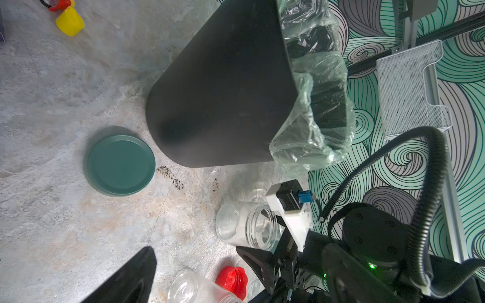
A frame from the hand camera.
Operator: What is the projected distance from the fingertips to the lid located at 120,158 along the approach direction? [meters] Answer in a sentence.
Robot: For the fingertips to be even with the lid located at 120,158, the arm must advance 0.148 meters.
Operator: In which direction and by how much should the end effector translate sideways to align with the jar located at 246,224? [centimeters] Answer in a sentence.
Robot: Lining my fingers up with the jar located at 246,224 takes a sideways move of 1.3 centimeters right.
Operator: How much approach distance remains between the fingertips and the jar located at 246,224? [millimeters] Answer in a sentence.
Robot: Projected onto the approach axis, the distance from the fingertips to the jar located at 246,224 comes to 154 millimeters.
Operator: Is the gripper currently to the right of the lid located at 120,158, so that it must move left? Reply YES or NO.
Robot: YES
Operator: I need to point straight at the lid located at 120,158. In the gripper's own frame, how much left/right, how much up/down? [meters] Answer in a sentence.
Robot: In gripper coordinates, pointing the fingers straight at the lid located at 120,158 calls for a shift of 0.167 meters left and 0.024 meters down.
